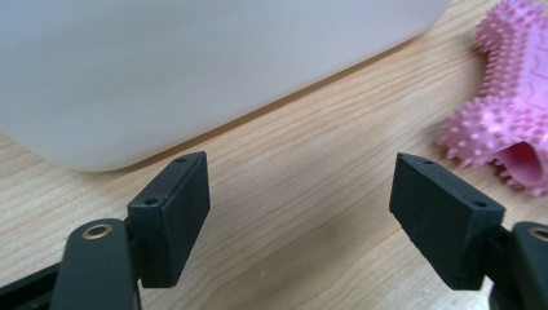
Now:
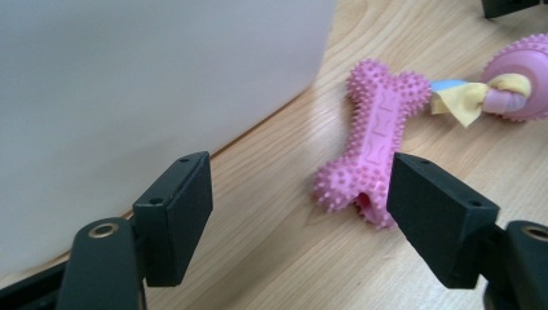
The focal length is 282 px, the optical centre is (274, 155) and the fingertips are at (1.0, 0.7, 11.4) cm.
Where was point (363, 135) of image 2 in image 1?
[519, 74]
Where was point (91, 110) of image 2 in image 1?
out of view
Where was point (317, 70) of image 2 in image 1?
[442, 11]
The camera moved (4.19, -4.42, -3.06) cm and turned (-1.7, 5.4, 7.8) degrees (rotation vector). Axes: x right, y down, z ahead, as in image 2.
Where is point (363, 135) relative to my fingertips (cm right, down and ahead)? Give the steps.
In image 1: (519, 74)
Lens distortion: small
Corrected for the turn = (519, 74) rotated by (1.7, -5.4, -7.8) degrees = (465, 42)
Shift in x = 465 − 363 = 102 px
Pixels from centre = 465 − 274 = 191 px
Depth = (focal length × move right − pixels from centre × move ahead) / shift = (282 × 4.19 − 191 × (-3.06)) / 102 = (1181.58 − (-584.46)) / 102 = 1766.04 / 102 = 17.3 cm
Right of the camera = (x − centre x) × depth / focal length = (363 − 274) × 17.3 / 282 = 5.5 cm
Down from the camera = (y − centre y) × depth / focal length = (135 − 155) × 17.3 / 282 = -1.2 cm
Offset = (right, down, depth) − fingertips = (5.5, -1.2, 17.3) − (1.0, 0.7, 11.4) = (4.5, -1.9, 5.9) cm
Between the fingers? no
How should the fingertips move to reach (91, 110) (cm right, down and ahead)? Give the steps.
In image 1: out of view, so can't triangulate
Depth ≈ 10.1 cm
Right of the camera = (x − centre x) × depth / focal length = (91 − 274) × 10.1 / 282 = -6.6 cm
Down from the camera = (y − centre y) × depth / focal length = (110 − 155) × 10.1 / 282 = -1.6 cm
Offset = (right, down, depth) − fingertips = (-6.6, -1.6, 10.1) − (1.0, 0.7, 11.4) = (-7.6, -2.3, -1.3) cm
Between the fingers? no
